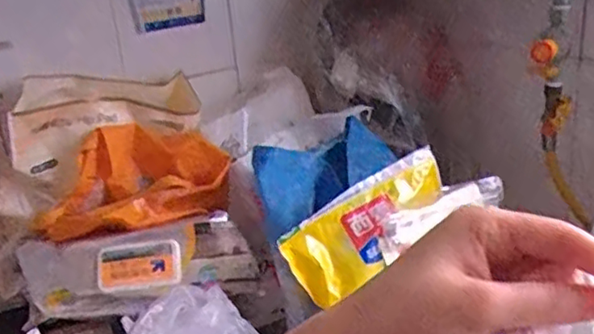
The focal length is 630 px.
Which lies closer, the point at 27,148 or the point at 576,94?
the point at 27,148

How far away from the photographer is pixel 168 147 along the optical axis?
806 millimetres

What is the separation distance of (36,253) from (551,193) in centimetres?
76.5

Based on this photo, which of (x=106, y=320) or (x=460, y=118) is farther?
(x=460, y=118)

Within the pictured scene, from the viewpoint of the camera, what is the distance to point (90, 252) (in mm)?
746

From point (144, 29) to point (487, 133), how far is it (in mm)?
560

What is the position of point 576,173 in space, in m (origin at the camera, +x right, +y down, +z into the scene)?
(0.446, 0.011, 1.001)

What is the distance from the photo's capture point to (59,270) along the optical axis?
2.423ft

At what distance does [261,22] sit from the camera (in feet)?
3.381

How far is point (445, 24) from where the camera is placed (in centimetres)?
94.9

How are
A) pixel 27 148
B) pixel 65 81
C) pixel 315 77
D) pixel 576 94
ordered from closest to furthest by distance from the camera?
pixel 27 148
pixel 65 81
pixel 576 94
pixel 315 77

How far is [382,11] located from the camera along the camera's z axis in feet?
2.993

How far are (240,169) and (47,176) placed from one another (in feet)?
0.815

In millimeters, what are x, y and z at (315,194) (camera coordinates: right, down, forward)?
(25, 37, 861)

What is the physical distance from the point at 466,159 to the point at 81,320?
64.2 cm

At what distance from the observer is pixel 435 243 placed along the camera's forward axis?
29.1 cm

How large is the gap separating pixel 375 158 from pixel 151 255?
367 millimetres

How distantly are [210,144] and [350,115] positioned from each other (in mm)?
223

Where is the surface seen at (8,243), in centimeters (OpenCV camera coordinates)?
(-34.6, 9.1, 75.1)

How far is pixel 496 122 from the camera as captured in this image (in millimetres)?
1007

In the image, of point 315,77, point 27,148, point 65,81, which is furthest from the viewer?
point 315,77

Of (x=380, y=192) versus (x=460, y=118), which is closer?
(x=380, y=192)

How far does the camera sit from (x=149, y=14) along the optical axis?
861 mm
